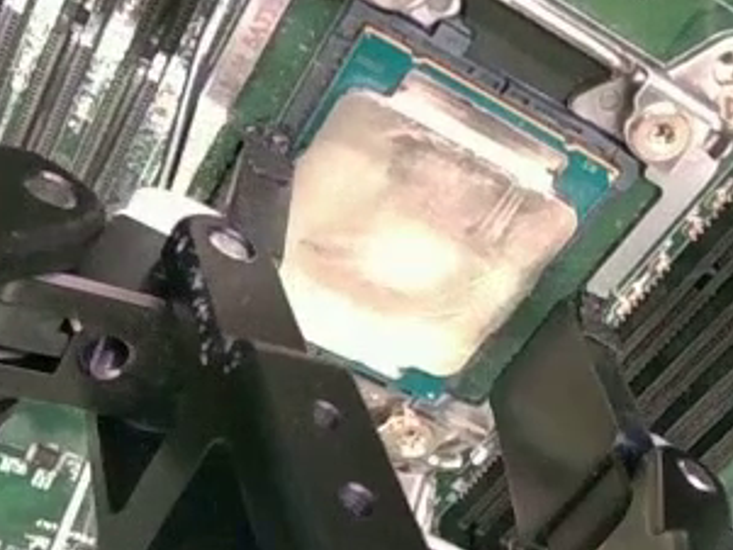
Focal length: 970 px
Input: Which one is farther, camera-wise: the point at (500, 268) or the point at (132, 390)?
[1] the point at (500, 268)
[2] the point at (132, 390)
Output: 1
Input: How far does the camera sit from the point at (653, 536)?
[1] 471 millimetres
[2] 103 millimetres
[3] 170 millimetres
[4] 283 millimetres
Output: 2
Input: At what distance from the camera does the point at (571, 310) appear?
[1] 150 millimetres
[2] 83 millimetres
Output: 1
